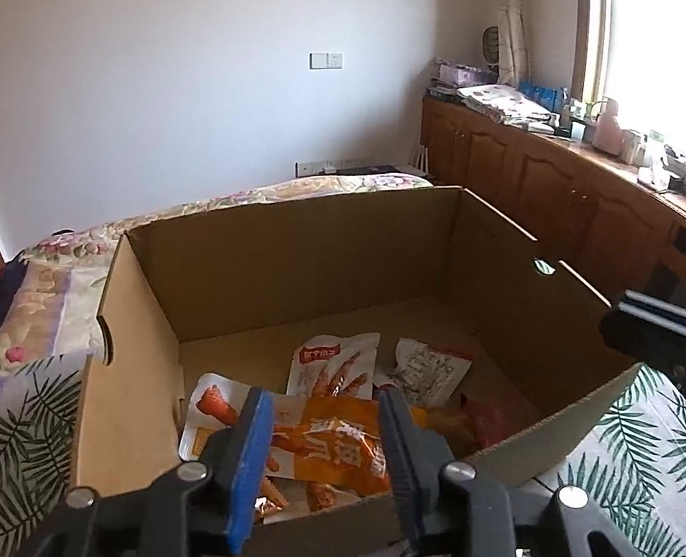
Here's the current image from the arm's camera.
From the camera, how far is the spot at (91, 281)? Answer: 81.4 cm
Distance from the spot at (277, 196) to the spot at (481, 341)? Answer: 98.7 cm
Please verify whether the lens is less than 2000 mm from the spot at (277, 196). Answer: Yep
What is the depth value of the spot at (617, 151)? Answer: 123.0 cm
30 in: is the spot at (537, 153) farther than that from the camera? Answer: Yep
